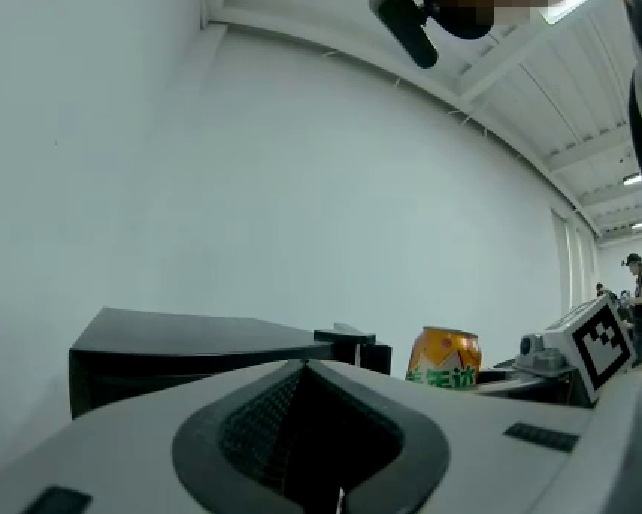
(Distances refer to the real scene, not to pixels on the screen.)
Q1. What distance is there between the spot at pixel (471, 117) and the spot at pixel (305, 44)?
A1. around 1.70 meters

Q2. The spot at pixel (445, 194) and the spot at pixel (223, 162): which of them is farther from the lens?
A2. the spot at pixel (445, 194)

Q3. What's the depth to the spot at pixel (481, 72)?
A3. around 1.37 meters

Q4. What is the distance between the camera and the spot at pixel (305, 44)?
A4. around 1.33 meters

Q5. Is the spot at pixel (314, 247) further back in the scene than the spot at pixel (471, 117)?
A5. no

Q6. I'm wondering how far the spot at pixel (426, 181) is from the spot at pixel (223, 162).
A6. around 1.36 meters

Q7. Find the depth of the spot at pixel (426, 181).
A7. around 1.52 meters

